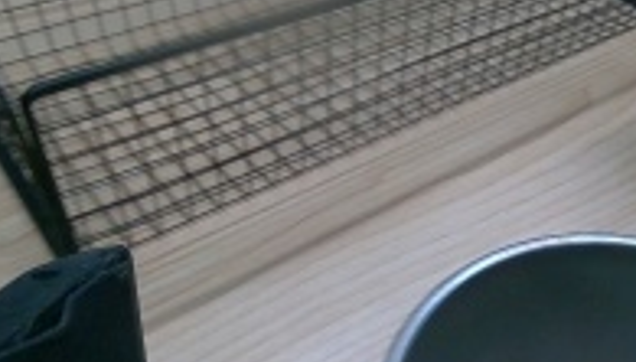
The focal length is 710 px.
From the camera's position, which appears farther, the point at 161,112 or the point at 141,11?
the point at 141,11

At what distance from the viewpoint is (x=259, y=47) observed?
0.393 m

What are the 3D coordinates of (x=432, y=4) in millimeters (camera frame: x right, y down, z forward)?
(70, -106, 429)

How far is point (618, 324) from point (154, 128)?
24.4cm

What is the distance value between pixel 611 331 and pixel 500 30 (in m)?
0.292

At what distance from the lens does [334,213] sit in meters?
0.297

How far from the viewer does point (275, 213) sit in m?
0.298

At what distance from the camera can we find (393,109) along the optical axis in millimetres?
350

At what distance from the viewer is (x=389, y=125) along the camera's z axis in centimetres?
34.0

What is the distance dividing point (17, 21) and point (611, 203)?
12.87 inches

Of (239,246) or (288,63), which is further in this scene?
(288,63)

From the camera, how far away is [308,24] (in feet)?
1.345

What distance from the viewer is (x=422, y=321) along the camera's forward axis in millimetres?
117

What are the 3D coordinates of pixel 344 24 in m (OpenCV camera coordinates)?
(0.016, -0.088, 0.410)

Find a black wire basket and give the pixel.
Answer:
(298, 34)

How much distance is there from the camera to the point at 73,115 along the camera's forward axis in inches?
13.65

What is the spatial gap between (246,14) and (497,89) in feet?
0.496

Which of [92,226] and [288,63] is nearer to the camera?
[92,226]
